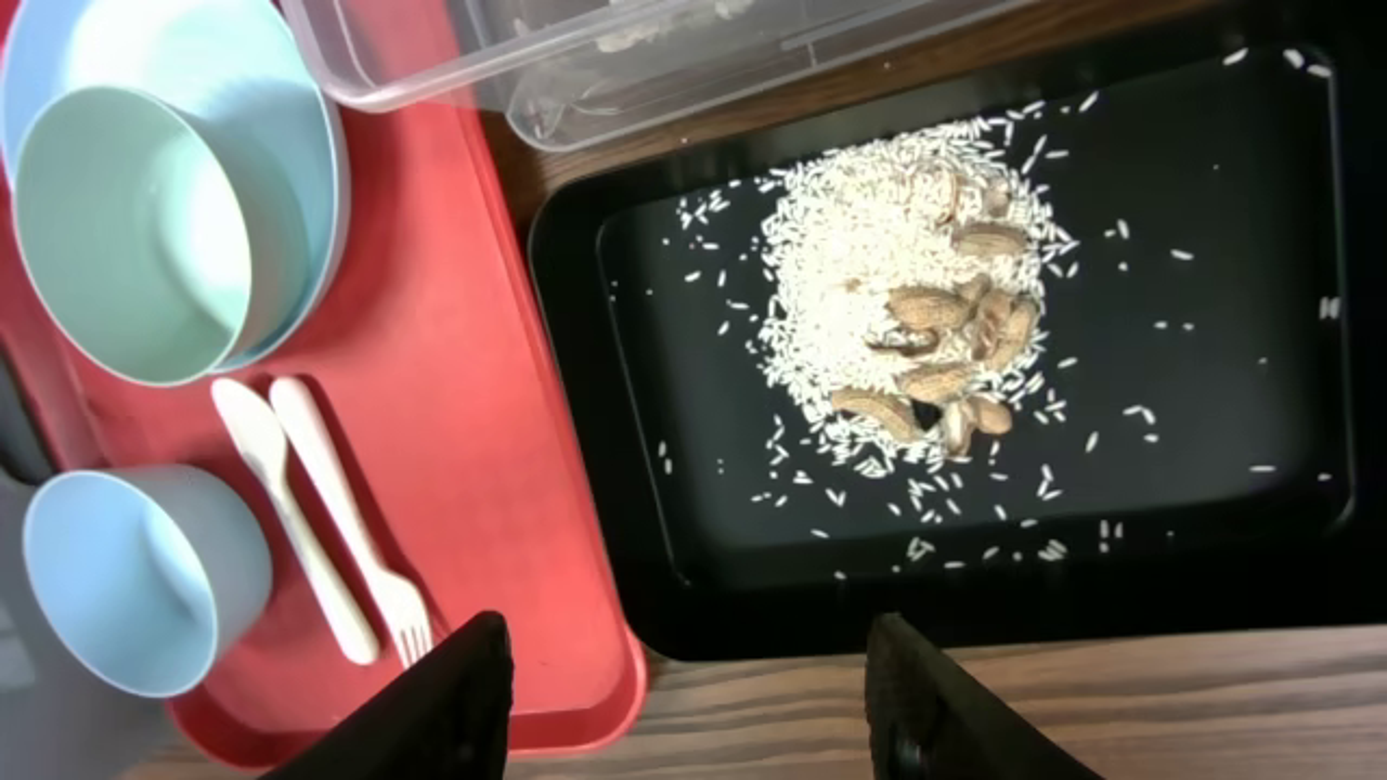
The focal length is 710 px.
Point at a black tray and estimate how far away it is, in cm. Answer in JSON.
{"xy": [1225, 154], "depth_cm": 22.4}
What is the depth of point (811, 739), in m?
0.307
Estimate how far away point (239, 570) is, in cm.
33.6
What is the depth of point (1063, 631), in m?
0.247
